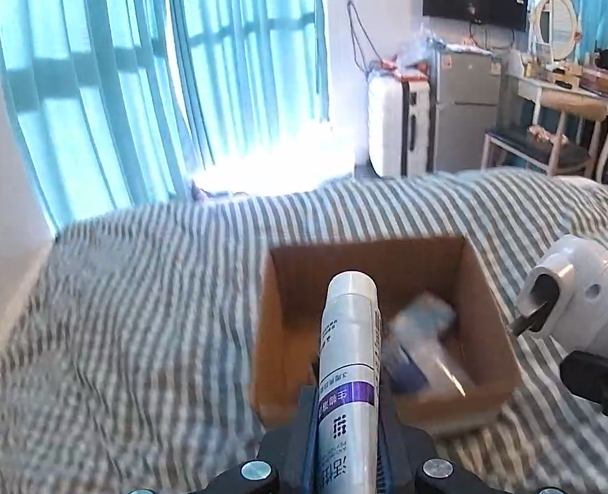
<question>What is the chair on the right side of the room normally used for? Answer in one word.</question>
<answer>Sitting</answer>
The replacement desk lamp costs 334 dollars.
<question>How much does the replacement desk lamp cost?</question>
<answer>The replacement desk lamp costs 334 dollars.</answer>
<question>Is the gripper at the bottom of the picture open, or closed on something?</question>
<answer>Closed on something</answer>
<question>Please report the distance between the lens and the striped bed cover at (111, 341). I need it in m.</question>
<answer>about 0.44 m</answer>
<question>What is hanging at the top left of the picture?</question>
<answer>Turquoise curtains</answer>
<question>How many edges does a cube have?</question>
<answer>A cube has 12 edges.</answer>
